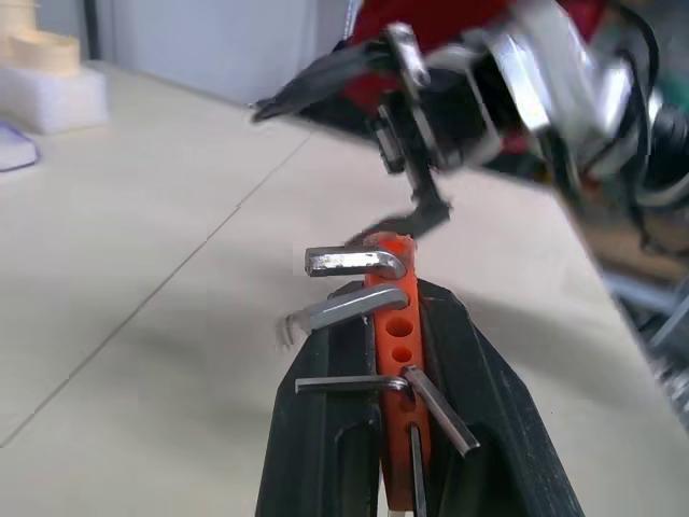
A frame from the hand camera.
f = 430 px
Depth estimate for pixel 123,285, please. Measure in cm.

28.8 centimetres

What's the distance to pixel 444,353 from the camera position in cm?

6.8 centimetres

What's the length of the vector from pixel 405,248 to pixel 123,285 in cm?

26.3 centimetres

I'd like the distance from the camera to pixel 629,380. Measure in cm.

33.1 centimetres

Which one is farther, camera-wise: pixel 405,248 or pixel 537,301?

pixel 537,301

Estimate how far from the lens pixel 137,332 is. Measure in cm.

26.0 centimetres

